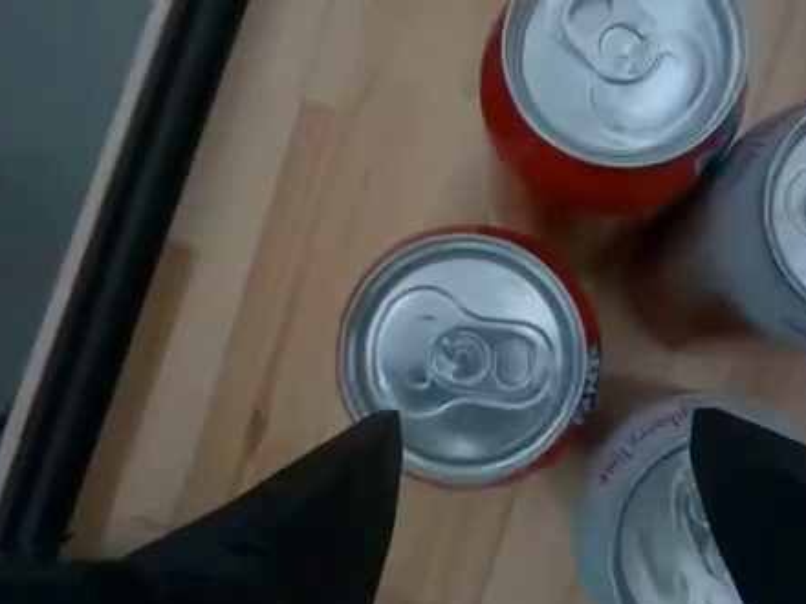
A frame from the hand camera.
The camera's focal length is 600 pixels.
Point to a red can, then give the depth in mm.
Answer:
(471,354), 128 millimetres
Give a pixel on a silver-grey can, and its distance along the optical axis in mm.
Answer:
(686,531), 125 millimetres
